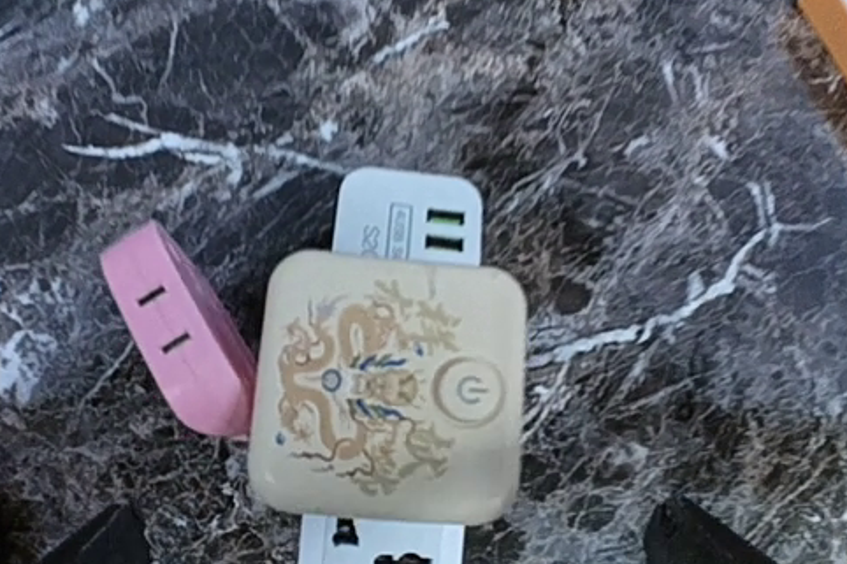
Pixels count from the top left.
### If the cream cube adapter were pushed sideways until it fit snugly against the pink plug, which way would it travel in the photo, left or right?
left

### If the cream cube adapter were moved slightly rightward in the frame, would it get farther from the pink plug in the image?
yes

